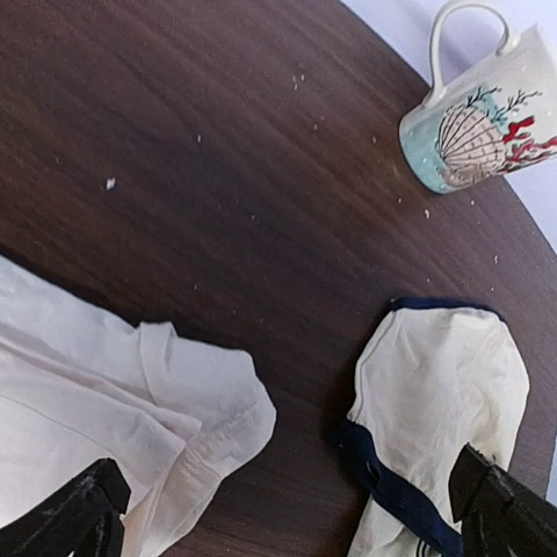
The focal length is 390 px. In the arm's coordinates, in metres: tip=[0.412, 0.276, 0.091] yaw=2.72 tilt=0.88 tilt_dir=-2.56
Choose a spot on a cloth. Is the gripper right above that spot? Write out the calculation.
Cloth: pixel (31, 385)
Spot straight below the gripper: (208, 455)
Gap right in the image ≈ -0.067 m
Gap up in the image ≈ 0.023 m
Image right, in the arm's axes = (cos(yaw), sin(yaw)) = (cos(2.72), sin(2.72)) = (-0.912, 0.409)
Image up, in the arm's axes = (-sin(yaw), cos(yaw)) = (-0.409, -0.912)
Move = gap right × image right + gap up × image up = -0.067 × (-0.912, 0.409) + 0.023 × (-0.409, -0.912) = (0.052, -0.048) m
Goal = tip + move = (0.412, 0.276) + (0.052, -0.048) = (0.464, 0.228) m
Length of the move = √(0.052² + (-0.048)²) = 0.071 m
Lined up (within 0.02 m)? 0.071 ≥ 0.02, so no
